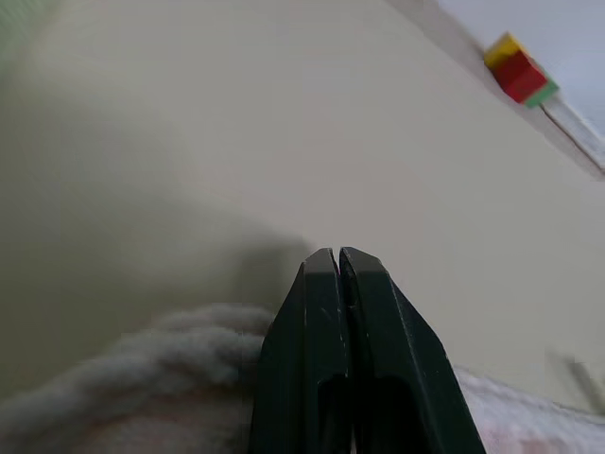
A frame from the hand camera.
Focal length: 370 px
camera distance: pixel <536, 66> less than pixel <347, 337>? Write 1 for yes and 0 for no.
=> 0
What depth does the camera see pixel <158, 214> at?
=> About 9.1 centimetres
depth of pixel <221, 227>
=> About 9.7 centimetres
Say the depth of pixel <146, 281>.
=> About 7.9 centimetres
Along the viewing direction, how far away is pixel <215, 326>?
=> About 7.8 centimetres
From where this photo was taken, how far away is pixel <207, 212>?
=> About 9.7 centimetres
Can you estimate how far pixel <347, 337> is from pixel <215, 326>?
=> About 3.0 centimetres
